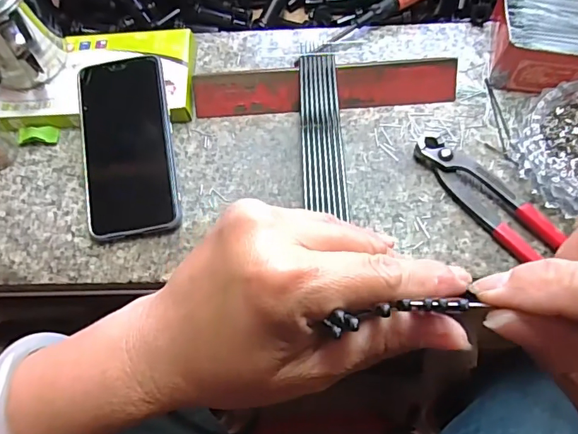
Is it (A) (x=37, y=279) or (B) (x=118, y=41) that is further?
(B) (x=118, y=41)

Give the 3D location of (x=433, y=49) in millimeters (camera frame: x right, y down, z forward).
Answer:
(137, -159, 459)

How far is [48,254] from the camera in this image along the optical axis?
0.38 meters

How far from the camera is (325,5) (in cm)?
49.9

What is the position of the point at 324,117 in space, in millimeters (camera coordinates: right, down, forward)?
(30, -84, 404)

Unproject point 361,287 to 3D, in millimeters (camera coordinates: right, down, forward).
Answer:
(23, 23, 151)

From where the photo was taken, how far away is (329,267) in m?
0.15

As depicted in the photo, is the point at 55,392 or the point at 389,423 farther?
the point at 389,423

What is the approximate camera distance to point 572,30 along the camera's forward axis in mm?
397

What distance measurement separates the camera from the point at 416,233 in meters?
0.38

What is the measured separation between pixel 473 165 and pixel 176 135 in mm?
255

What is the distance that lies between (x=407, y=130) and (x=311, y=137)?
0.09 metres

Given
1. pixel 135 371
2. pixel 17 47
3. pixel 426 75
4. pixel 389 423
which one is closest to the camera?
pixel 135 371

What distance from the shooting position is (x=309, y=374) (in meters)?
0.16

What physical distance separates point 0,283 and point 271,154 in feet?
0.80

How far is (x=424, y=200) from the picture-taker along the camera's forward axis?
1.278 feet

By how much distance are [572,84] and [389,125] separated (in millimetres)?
148

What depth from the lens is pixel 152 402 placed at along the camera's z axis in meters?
0.17

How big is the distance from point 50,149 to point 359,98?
282 millimetres

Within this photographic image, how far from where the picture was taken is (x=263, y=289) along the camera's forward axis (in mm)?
141

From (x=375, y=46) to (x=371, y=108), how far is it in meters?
0.07

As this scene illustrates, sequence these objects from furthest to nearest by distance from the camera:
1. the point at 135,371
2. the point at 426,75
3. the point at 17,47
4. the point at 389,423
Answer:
the point at 389,423, the point at 426,75, the point at 17,47, the point at 135,371

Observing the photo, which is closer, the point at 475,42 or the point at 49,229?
the point at 49,229
